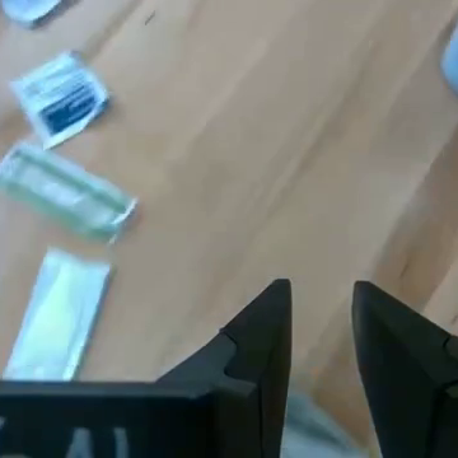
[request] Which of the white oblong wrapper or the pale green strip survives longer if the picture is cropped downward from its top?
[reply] the white oblong wrapper
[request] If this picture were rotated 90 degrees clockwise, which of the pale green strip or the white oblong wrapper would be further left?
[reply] the white oblong wrapper
